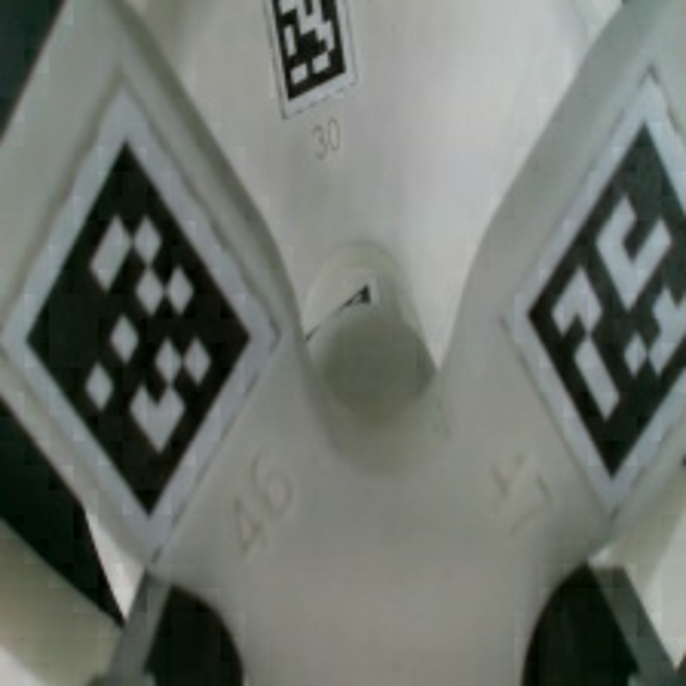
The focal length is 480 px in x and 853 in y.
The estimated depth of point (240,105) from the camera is 16.4 cm.
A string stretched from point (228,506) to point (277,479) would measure 0.7 cm.
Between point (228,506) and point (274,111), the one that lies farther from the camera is point (274,111).
